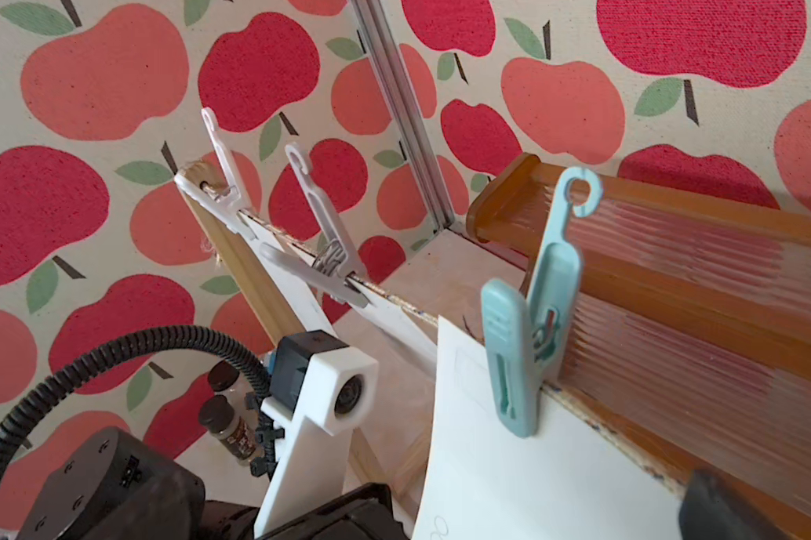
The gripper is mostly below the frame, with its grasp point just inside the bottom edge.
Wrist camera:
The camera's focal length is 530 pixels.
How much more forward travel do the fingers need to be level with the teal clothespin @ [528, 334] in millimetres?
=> approximately 50 millimetres
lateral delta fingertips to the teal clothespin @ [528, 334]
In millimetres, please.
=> right by 26 millimetres
